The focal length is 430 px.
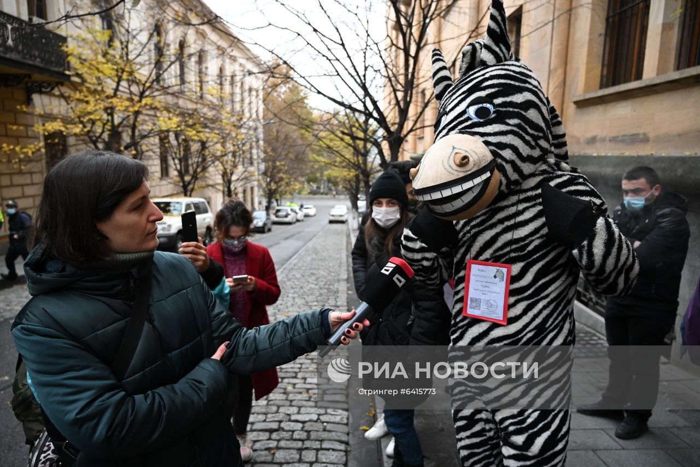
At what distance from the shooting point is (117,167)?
1.46 meters

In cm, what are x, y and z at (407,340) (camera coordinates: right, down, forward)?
(37, 70, 281)

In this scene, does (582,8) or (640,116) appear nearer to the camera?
(640,116)

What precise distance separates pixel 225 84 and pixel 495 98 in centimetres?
866

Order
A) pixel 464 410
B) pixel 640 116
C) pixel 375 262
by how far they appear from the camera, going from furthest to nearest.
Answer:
pixel 640 116 > pixel 375 262 > pixel 464 410

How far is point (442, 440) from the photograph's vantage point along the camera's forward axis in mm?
3320

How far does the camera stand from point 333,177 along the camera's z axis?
31.6 metres

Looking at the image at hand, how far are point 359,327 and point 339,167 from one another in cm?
846

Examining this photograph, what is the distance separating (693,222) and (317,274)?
26.4ft

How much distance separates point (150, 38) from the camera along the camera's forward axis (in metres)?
13.0

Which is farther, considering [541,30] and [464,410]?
[541,30]

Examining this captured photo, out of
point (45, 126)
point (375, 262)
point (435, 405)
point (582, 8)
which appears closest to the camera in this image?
point (375, 262)

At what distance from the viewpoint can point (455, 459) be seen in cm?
308

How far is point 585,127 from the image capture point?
20.5 feet

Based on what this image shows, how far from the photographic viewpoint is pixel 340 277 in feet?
35.2

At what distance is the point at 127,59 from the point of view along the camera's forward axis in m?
11.8

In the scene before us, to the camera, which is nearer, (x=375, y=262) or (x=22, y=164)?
(x=375, y=262)

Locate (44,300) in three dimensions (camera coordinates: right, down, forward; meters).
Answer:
(-0.95, 0.21, 1.34)

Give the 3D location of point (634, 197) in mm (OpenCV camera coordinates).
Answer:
(2306, -293, 3506)

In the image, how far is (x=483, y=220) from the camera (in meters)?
1.89

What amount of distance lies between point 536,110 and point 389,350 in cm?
175

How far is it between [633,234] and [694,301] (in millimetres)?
752

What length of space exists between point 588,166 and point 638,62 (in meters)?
1.38
